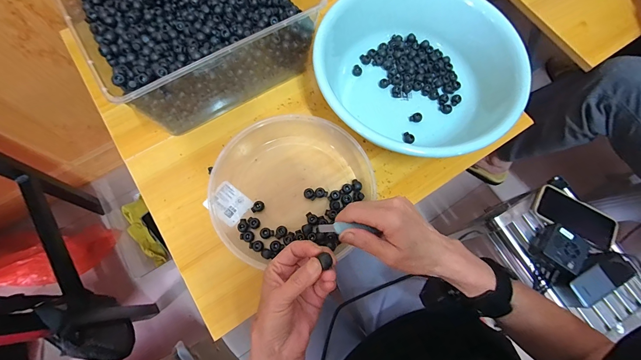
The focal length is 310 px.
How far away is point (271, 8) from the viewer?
48.4cm

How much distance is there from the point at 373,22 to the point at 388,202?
35.4 centimetres

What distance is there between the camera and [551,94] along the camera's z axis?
0.643 meters

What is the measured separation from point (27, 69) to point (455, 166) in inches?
32.22

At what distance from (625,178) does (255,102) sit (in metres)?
1.218

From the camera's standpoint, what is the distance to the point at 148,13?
1.487 feet

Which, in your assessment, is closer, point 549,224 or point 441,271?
point 441,271

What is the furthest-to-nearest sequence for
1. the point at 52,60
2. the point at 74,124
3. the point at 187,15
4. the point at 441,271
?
1. the point at 74,124
2. the point at 52,60
3. the point at 187,15
4. the point at 441,271

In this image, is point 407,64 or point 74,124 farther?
point 74,124

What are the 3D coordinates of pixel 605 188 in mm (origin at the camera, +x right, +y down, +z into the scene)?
(1010, 32, 1100)

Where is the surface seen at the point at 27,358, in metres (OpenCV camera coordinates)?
(-0.732, 0.447, 0.776)

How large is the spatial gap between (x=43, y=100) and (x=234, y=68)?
55.4cm

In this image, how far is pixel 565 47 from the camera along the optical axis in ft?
1.920

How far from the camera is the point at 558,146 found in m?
0.706

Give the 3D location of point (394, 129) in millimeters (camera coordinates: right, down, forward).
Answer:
(122, -84, 510)

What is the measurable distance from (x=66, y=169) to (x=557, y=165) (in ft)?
5.479

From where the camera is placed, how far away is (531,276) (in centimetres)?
64.2

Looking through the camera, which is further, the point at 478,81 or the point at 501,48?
the point at 478,81

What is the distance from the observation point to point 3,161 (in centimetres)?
62.7

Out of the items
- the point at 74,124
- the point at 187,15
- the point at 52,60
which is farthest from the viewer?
the point at 74,124

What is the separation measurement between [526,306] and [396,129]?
297 millimetres

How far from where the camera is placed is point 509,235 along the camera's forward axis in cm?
66.5

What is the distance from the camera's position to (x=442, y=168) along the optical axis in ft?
1.615
